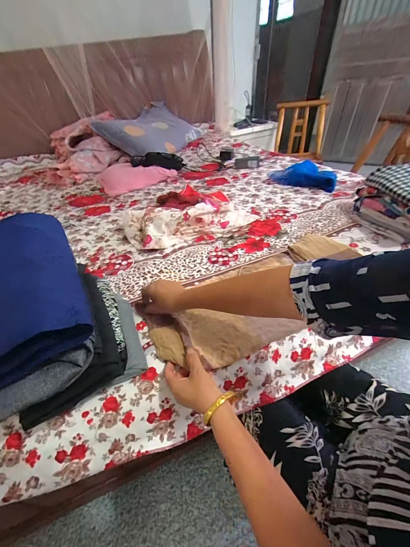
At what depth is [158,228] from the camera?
71.3 cm

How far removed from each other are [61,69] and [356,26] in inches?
79.11

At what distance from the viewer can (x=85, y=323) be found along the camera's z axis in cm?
25.7

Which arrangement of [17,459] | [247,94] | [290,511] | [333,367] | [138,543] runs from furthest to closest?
[247,94] → [138,543] → [333,367] → [17,459] → [290,511]

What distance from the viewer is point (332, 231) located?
71.7 cm

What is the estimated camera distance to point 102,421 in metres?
0.349

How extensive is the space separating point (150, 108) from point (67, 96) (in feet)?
1.612

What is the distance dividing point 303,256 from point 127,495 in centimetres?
82.9

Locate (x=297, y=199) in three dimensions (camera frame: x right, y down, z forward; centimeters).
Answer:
(34.4, -26.6, 93.5)

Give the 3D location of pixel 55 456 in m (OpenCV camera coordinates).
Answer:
(-0.232, 0.284, 0.320)

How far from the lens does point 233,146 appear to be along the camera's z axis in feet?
5.136

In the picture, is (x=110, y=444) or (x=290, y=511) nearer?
(x=290, y=511)

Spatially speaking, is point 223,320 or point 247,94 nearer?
point 223,320

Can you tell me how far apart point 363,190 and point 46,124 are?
5.711ft

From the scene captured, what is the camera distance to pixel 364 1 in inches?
69.91

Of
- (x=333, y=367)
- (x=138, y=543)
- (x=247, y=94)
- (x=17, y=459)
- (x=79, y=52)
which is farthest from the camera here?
(x=247, y=94)

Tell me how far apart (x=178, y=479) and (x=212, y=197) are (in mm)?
970

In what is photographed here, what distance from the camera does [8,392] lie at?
247 millimetres

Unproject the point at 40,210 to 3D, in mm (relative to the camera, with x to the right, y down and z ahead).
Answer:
(-739, -272, 1042)

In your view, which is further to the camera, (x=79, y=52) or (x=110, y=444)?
(x=79, y=52)

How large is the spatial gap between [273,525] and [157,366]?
260 millimetres

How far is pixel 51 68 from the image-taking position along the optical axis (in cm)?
133.5

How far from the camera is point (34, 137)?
1489 millimetres
